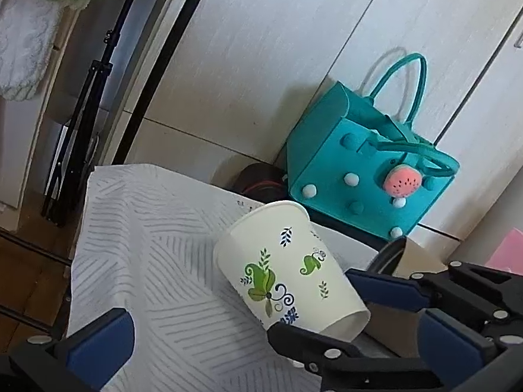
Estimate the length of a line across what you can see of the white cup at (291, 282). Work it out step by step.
Actual size ~ 5.6 cm
Edge pixels: (250, 308), (333, 256)
Apparent size = sqrt((333 - 250)**2 + (308 - 256)**2) = 98 px
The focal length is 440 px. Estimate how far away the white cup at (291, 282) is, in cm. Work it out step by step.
Depth = focal length * actual size / apparent size = 440 * 5.6 / 98 = 25.1 cm
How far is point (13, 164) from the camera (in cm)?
95.3
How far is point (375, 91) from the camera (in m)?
0.877
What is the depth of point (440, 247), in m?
1.278
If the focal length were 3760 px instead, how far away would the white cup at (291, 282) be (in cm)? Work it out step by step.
Depth = focal length * actual size / apparent size = 3760 * 5.6 / 98 = 214.9 cm
